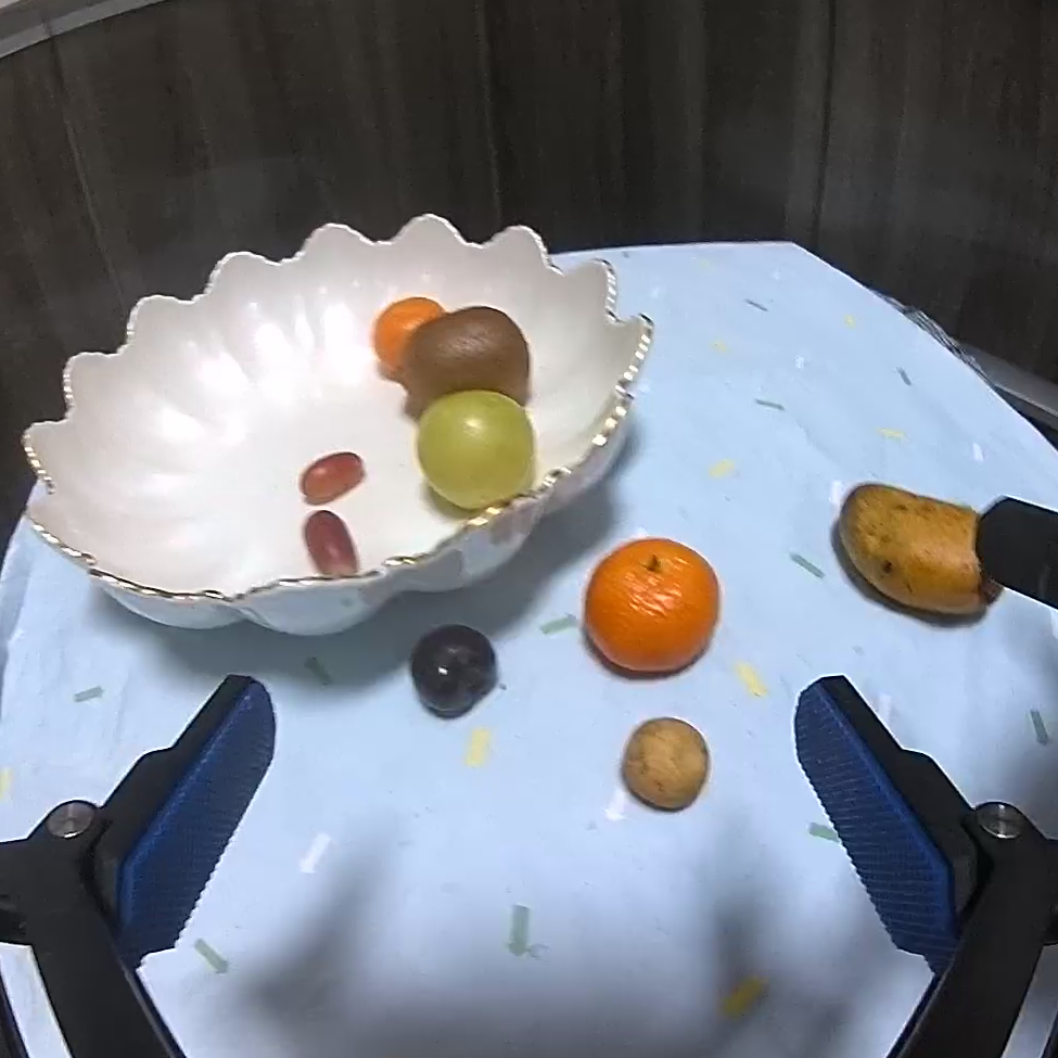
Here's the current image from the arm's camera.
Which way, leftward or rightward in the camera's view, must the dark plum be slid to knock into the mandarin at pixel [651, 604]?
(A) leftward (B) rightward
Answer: (B)
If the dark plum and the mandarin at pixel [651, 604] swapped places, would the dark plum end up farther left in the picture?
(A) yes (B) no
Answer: (B)
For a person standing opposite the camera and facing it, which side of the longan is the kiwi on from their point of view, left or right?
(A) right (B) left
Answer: (A)
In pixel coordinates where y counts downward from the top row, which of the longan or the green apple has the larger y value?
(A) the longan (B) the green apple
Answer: (A)
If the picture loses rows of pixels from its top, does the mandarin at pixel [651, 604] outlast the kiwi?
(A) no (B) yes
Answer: (B)
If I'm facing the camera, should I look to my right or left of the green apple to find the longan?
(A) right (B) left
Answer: (B)
